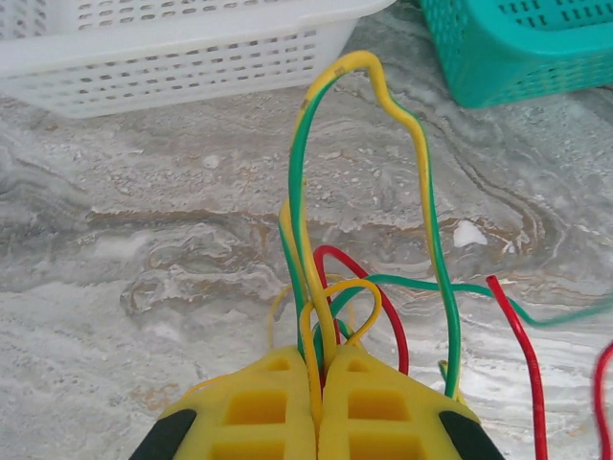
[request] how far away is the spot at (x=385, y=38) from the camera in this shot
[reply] 28.4 cm from the camera.
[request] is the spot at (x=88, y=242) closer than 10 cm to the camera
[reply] No.
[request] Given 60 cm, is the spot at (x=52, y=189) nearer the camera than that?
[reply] Yes.
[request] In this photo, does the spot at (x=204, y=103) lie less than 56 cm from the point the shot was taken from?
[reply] Yes.
